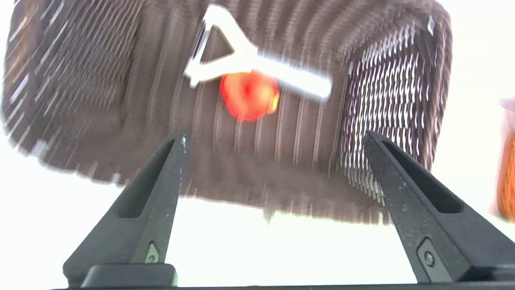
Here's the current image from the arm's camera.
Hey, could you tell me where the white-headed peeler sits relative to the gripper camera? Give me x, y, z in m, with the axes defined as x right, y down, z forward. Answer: [-0.007, -0.091, 0.273]
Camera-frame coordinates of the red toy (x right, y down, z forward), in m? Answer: [-0.009, -0.053, 0.272]
